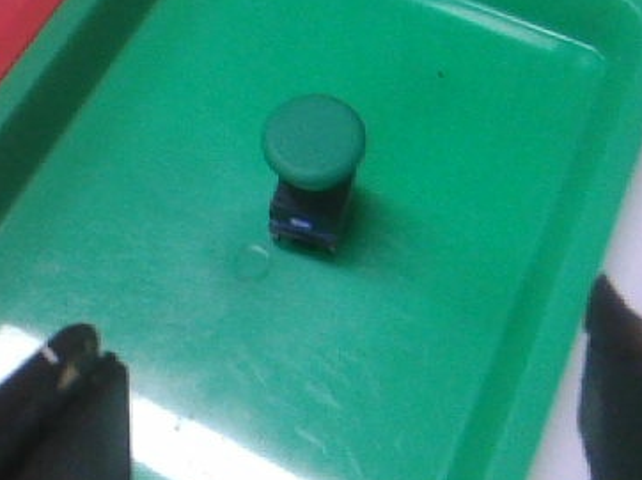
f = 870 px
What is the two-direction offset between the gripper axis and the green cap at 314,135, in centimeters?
Go 1.0 centimetres left and 3.6 centimetres down.
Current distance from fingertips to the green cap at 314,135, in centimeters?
Estimated at 19.7 centimetres.
